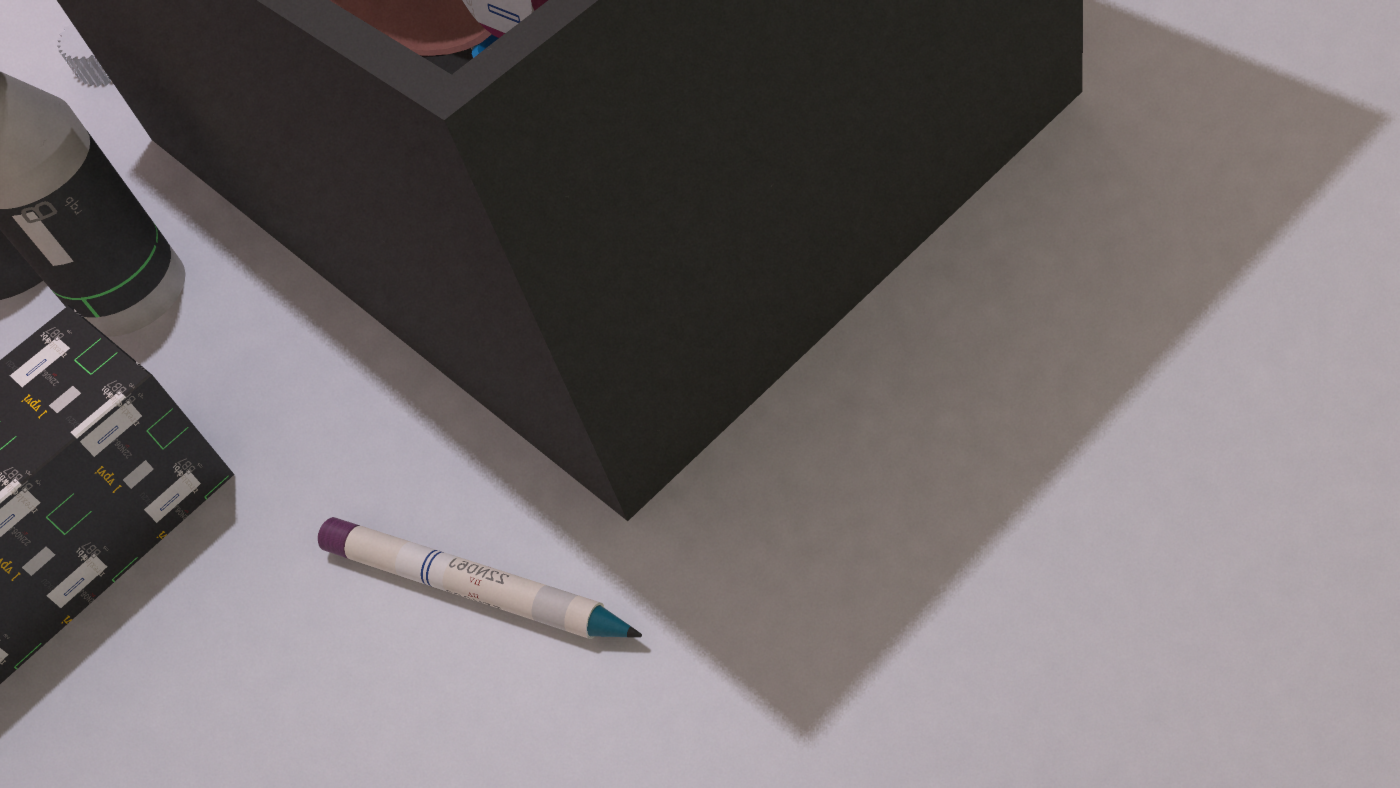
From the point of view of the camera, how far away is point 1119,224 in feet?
2.055

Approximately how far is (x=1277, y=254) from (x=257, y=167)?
442mm

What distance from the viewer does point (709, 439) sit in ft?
1.964

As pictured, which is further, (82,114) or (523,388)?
(82,114)

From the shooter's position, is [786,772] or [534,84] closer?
[534,84]

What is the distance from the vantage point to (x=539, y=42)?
0.426m

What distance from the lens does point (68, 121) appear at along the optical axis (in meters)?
0.644

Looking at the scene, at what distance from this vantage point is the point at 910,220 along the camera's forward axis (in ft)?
2.053

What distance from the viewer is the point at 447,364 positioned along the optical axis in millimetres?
634

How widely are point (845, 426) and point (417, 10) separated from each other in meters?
0.272

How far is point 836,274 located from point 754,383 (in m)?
0.057

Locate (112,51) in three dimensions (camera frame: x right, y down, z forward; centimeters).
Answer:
(-28.9, -16.9, 71.0)

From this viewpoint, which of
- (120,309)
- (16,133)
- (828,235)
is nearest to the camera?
(828,235)

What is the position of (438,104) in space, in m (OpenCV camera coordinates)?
(-0.076, -0.084, 0.419)

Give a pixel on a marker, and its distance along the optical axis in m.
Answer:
(472, 580), 0.567 m

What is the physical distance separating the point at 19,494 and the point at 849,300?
345 mm

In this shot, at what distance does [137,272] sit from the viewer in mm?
693

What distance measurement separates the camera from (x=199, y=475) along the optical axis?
0.627 meters
